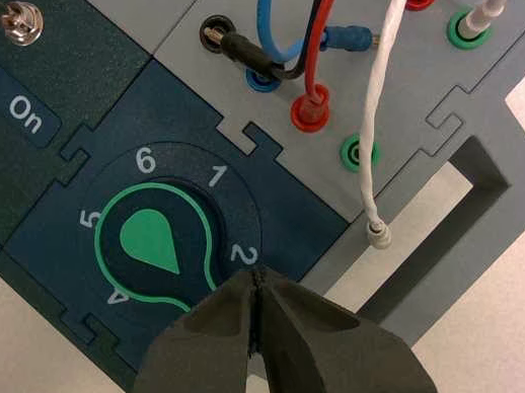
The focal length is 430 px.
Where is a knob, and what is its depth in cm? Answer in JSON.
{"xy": [154, 244], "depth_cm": 14.9}
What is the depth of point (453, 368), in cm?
24.0
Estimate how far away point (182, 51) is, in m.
0.163
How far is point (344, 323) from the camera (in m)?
0.092
